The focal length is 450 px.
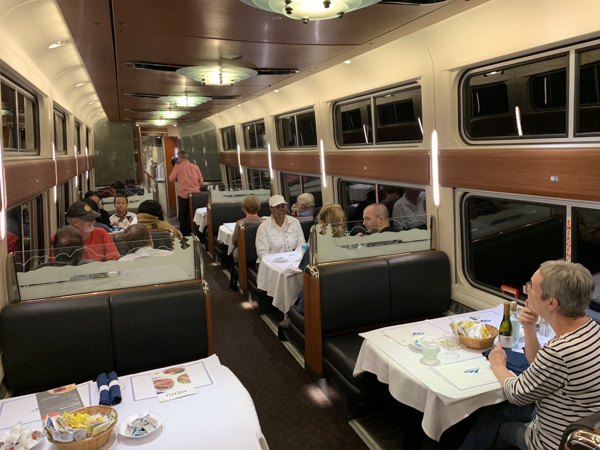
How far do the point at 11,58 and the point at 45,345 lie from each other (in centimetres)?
214

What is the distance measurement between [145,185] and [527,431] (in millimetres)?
8734

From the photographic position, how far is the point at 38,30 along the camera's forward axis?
10.7 feet

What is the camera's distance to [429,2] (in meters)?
2.46

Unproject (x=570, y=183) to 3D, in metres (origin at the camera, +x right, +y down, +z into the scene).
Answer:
(1.46, -0.23, 2.41)

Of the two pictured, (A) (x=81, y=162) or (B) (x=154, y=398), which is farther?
(A) (x=81, y=162)

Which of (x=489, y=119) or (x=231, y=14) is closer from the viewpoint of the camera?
(x=231, y=14)

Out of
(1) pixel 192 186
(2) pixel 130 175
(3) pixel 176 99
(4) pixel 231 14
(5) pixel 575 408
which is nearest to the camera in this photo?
(5) pixel 575 408

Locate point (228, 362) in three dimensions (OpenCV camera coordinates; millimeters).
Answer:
(-616, 1179, 3836)

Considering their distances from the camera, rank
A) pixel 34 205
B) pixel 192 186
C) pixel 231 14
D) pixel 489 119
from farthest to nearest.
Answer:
1. pixel 192 186
2. pixel 34 205
3. pixel 489 119
4. pixel 231 14

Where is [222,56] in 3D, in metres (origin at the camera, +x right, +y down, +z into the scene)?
(-0.64, -1.39, 3.68)

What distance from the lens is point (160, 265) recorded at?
8.98ft

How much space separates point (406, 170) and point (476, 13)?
1.37m

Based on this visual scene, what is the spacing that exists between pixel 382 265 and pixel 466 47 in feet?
5.36

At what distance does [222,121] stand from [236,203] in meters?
4.54

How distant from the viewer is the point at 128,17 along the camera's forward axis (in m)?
2.51

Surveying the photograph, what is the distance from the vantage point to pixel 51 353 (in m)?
2.43

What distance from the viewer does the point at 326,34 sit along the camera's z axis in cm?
304

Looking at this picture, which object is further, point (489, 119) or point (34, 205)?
point (34, 205)

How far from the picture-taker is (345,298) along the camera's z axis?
3232 mm

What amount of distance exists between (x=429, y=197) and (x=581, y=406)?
2161 millimetres

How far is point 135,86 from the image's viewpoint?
5.31m

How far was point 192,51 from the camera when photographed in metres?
3.46
